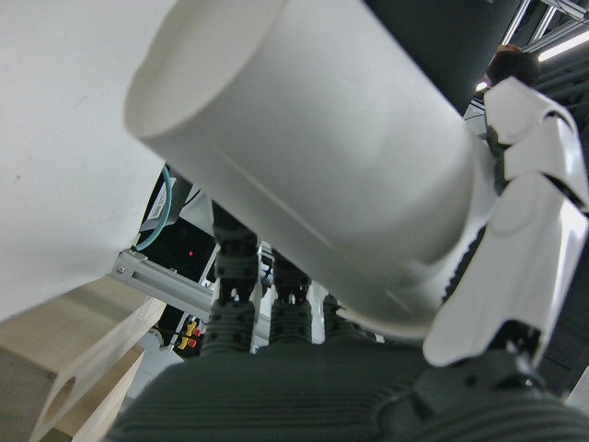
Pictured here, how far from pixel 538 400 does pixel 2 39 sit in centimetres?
25.2

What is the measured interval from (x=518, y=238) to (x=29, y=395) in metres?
0.35

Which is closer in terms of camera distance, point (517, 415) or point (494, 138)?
point (517, 415)

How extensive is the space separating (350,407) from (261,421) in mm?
16

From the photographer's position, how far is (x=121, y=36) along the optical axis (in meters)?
0.30

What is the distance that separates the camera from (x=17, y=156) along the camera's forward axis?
251 mm

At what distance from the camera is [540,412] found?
0.209 ft

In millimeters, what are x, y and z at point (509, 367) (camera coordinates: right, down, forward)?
(34, 23, 68)

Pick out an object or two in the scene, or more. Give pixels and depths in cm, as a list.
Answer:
- wooden block (56, 378): 30.9 cm
- white cup (313, 157): 9.5 cm

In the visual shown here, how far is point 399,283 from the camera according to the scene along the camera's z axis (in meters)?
0.12

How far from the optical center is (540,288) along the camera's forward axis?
0.07 m

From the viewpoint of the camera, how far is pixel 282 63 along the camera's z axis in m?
0.08

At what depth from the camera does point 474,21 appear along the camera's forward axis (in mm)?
651

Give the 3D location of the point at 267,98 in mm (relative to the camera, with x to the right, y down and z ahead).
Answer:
(-6, -26, 87)

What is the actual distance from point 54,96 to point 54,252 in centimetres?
14.8

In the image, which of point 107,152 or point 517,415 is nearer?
point 517,415

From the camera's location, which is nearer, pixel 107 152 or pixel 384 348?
pixel 384 348

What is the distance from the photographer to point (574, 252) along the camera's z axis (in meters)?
0.08
